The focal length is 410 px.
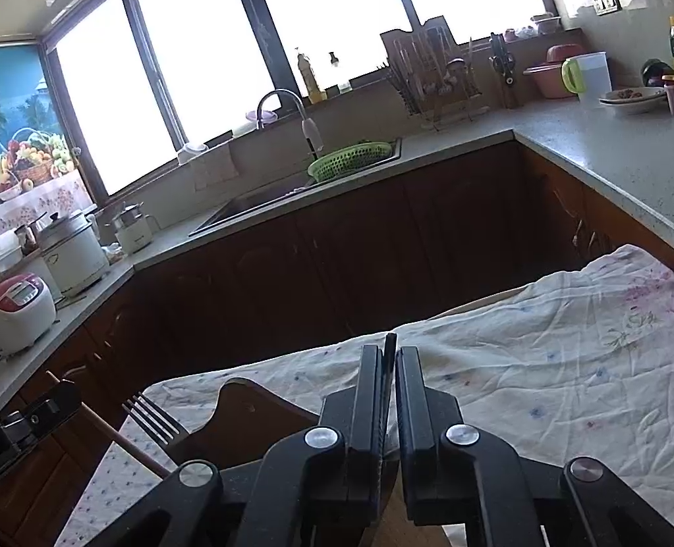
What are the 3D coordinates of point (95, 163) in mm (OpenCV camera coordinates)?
(-1470, -629, 2071)

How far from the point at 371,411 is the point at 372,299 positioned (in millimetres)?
1249

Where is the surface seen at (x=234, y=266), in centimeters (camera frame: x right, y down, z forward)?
(-34.9, -2.0, 136.0)

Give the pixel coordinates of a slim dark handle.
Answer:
(389, 361)

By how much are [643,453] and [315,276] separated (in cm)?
115.7

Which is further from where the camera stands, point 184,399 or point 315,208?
point 315,208

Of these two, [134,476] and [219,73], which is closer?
[134,476]

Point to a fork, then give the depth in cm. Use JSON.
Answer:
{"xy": [155, 423], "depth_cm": 23.2}

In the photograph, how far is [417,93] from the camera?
1.332 meters

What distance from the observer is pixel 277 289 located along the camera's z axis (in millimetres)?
1374

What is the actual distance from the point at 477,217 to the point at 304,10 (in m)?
1.270

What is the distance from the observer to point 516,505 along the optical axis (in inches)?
2.19

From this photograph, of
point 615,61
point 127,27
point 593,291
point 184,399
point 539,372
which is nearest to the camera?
point 539,372

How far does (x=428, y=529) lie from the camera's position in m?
0.186

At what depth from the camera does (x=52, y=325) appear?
1145 millimetres

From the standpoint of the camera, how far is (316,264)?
4.294ft

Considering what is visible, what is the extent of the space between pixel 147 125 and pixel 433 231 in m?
1.664

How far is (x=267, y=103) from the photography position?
1.685 meters

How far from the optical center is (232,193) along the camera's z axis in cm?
180.2
